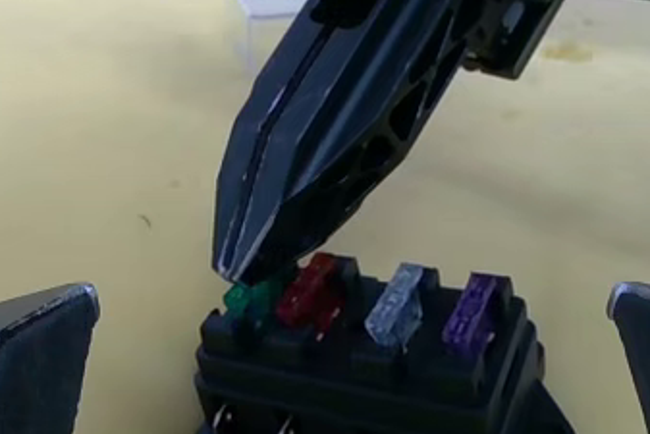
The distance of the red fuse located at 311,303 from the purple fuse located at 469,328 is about 1.2 in.
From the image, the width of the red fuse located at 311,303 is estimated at 0.4 in.
